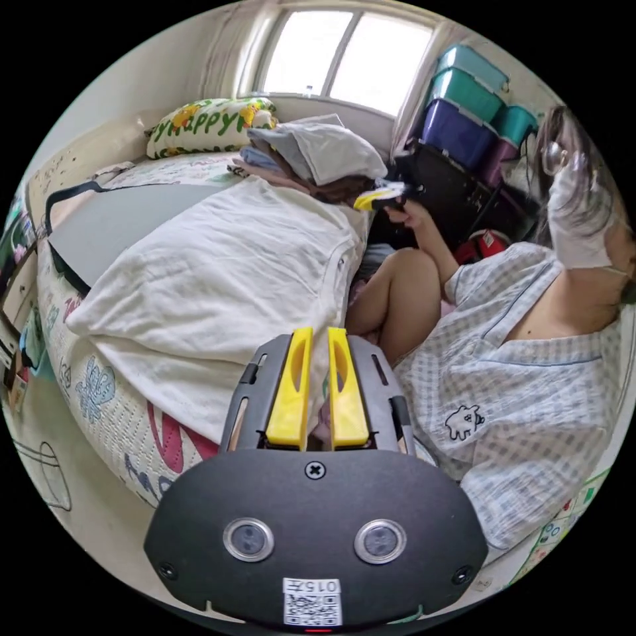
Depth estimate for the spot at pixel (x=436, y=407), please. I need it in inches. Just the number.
11.9
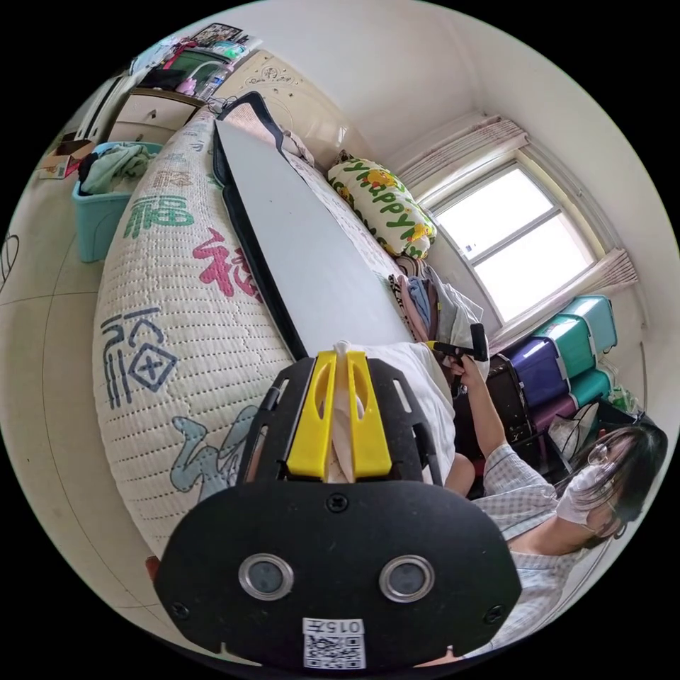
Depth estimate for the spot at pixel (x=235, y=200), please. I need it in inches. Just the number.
10.1
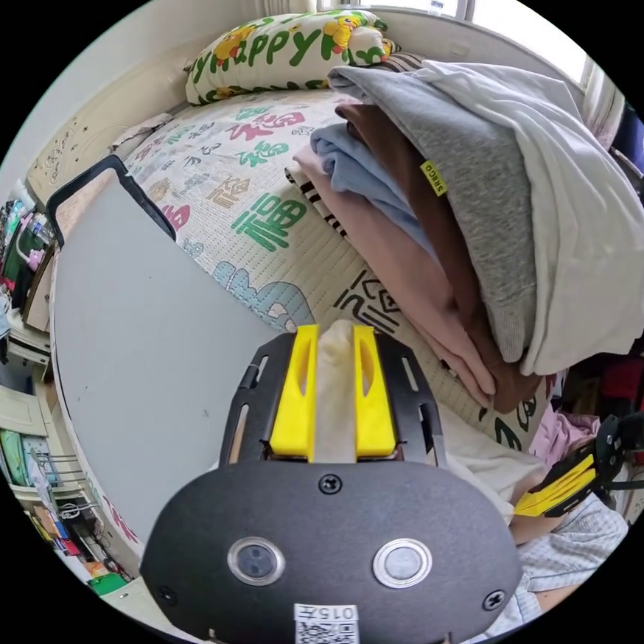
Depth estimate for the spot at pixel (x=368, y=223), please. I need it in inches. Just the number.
8.9
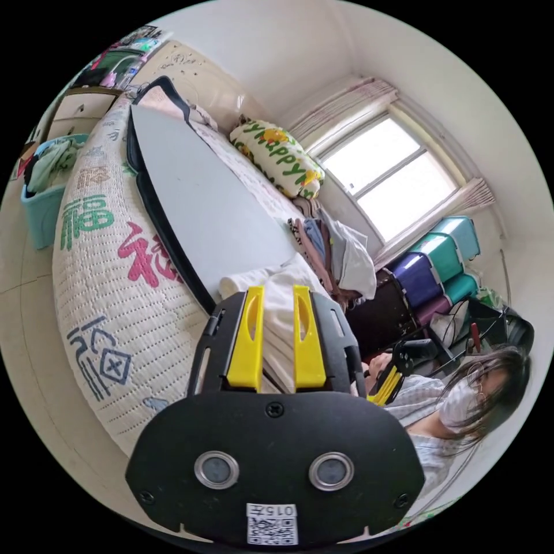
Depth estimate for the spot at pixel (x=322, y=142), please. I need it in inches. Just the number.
63.4
